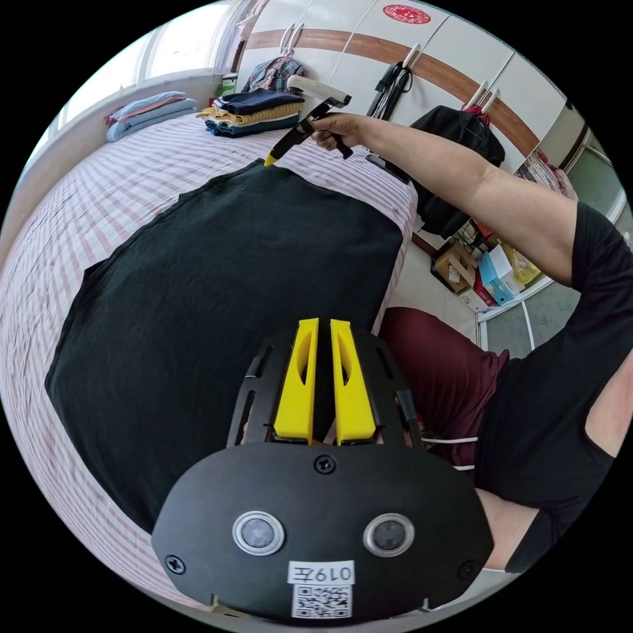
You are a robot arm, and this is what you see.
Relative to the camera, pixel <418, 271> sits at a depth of 2.008 m.
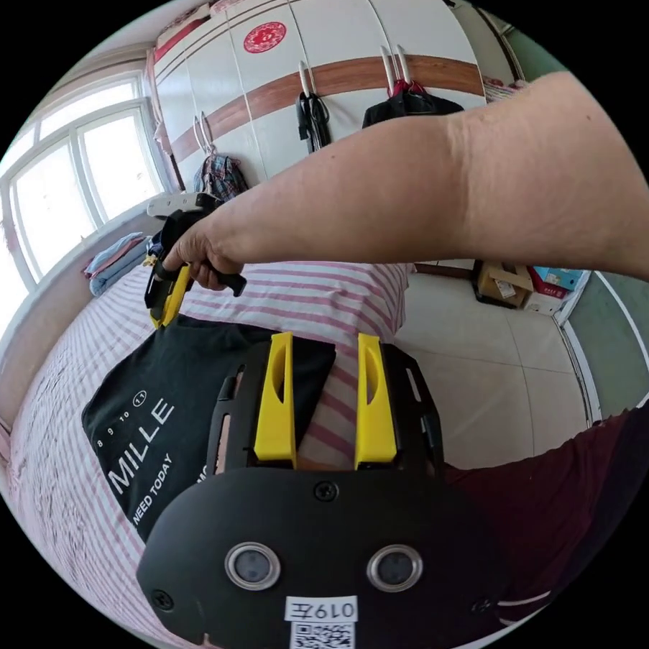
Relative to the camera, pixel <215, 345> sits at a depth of 0.374 m.
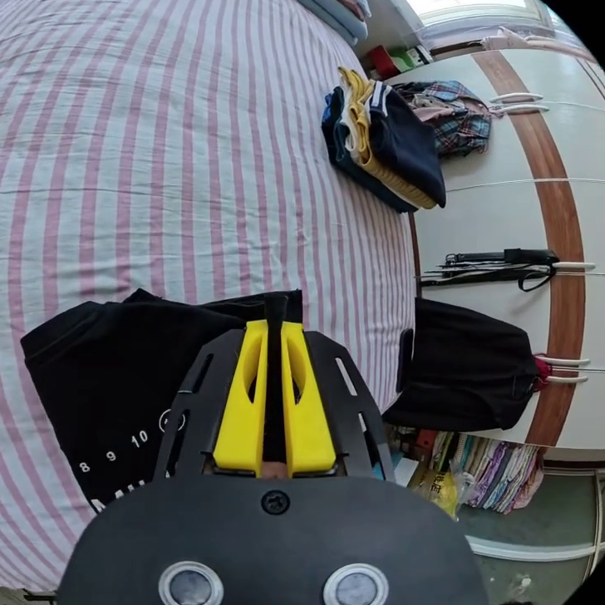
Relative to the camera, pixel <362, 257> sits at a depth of 0.733 m.
